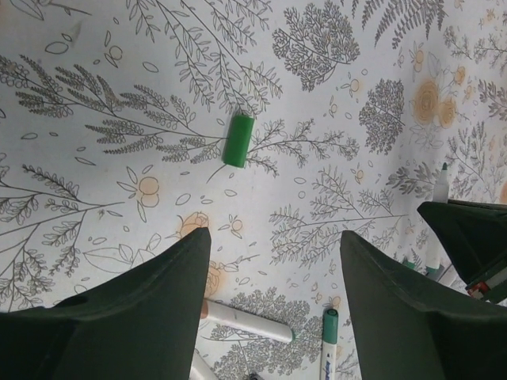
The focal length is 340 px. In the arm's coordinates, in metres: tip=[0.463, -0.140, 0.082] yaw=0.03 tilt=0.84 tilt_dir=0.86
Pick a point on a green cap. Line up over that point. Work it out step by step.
Green cap: pixel (330, 316)
Where the gripper would land: (204, 196)
Offset right in the image ≈ 0.108 m
Offset up in the image ≈ -0.129 m
Image right, in the arm's axes = (cos(yaw), sin(yaw)) = (cos(0.03), sin(0.03)) = (1.000, 0.030)
Image up, in the arm's axes = (-sin(yaw), cos(yaw)) = (-0.030, 1.000)
Move = offset right × image right + offset up × image up = 0.108 × (1.000, 0.030) + (-0.129) × (-0.030, 1.000) = (0.112, -0.126) m
Goal = tip + move = (0.463, -0.140) + (0.112, -0.126) = (0.575, -0.266) m
Length of the move = √(0.112² + (-0.126)²) = 0.169 m
Lined up to begin with (within 0.02 m)? 0.169 ≥ 0.02, so no
